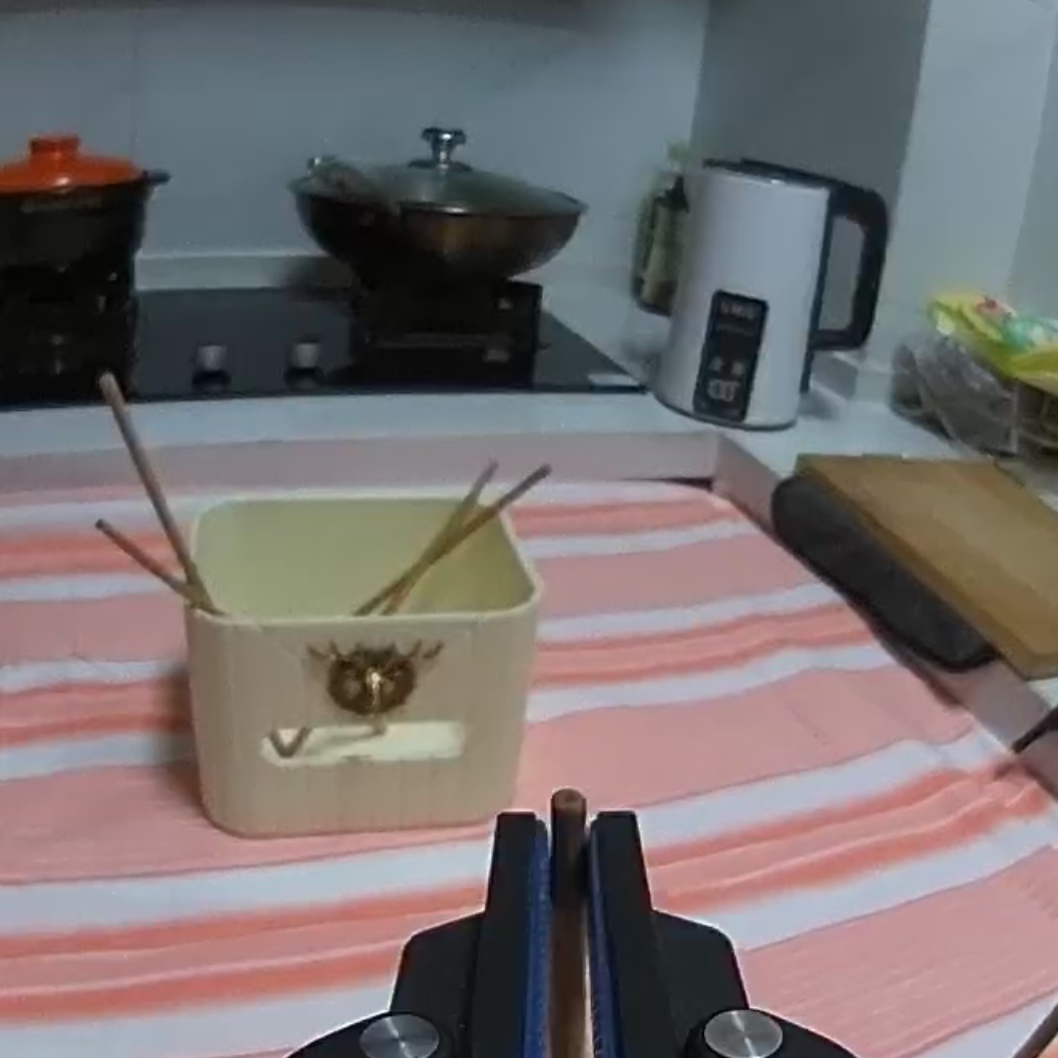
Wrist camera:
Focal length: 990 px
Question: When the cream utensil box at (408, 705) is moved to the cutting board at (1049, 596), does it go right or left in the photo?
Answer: right

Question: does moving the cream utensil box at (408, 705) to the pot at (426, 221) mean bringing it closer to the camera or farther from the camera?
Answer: farther

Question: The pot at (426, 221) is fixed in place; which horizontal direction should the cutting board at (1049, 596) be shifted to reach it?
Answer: left

